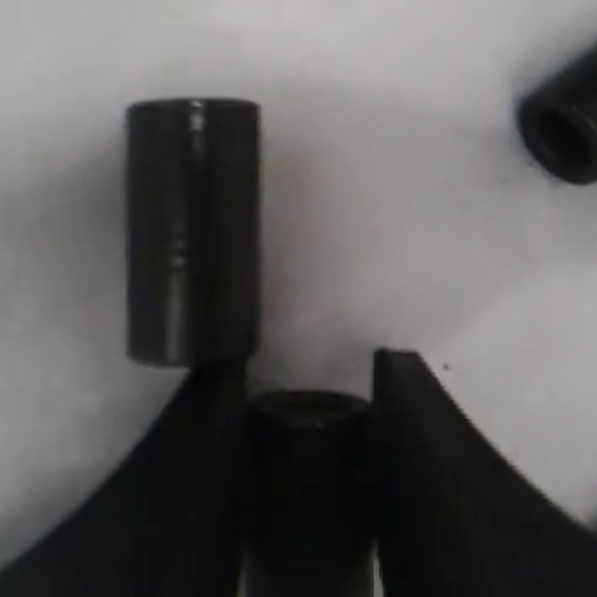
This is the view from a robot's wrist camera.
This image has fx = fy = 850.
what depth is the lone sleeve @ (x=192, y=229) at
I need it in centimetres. 10.5 centimetres
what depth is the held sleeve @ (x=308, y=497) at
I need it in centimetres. 10.3 centimetres
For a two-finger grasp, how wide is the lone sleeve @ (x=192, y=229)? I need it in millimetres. 17 millimetres
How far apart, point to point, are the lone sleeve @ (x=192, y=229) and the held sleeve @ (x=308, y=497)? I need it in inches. 1.4 inches
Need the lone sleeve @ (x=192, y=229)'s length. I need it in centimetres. 3.3 centimetres
